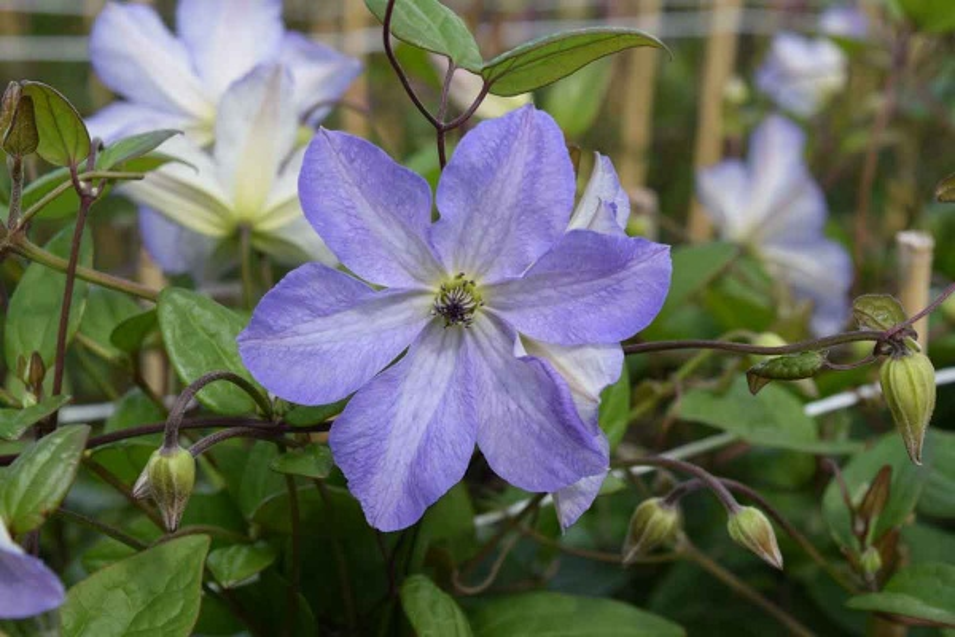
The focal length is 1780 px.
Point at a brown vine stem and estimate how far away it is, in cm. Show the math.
Pixel: (69, 297)
Opposite edges: (46, 433), (91, 150)
Span in the image = sqrt((91 - 46)^2 + (433 - 150)^2) = 287 px
True span: about 9.3 cm
Distance from the camera = focal length * true span / span in the image = 1780 * 9.3 / 287 = 57.7 cm
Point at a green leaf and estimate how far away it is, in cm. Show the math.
Pixel: (760, 418)
Opposite edges: (683, 395), (860, 446)
Span in the image = sqrt((860 - 683)^2 + (446 - 395)^2) = 184 px
True span: about 7.5 cm
Distance from the camera = focal length * true span / span in the image = 1780 * 7.5 / 184 = 72.6 cm
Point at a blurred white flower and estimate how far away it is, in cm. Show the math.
Pixel: (782, 218)
Opposite edges: (750, 139), (841, 327)
Span in the image = sqrt((841 - 750)^2 + (327 - 139)^2) = 209 px
True span: about 12.0 cm
Distance from the camera = focal length * true span / span in the image = 1780 * 12.0 / 209 = 102.2 cm
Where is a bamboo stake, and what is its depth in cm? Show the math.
Pixel: (916, 276)
Opposite edges: (912, 230), (922, 347)
Span in the image = sqrt((922 - 912)^2 + (347 - 230)^2) = 117 px
True span: about 4.8 cm
Distance from the camera = focal length * true span / span in the image = 1780 * 4.8 / 117 = 73.0 cm
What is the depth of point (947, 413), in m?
0.892
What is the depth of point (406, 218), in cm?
54.8
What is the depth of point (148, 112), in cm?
72.5
